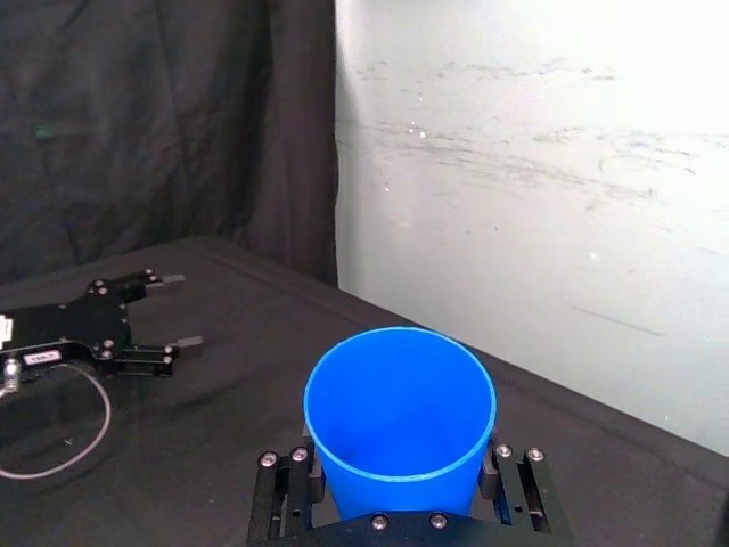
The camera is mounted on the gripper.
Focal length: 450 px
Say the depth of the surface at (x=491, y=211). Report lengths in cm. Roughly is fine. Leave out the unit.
73
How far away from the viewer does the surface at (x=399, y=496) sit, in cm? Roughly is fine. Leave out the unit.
13
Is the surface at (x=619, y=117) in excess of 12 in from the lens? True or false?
true
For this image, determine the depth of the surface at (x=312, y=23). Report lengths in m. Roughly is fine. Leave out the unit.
0.76
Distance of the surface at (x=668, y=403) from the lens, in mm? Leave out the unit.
625
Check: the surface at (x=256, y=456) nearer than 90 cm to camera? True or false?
true
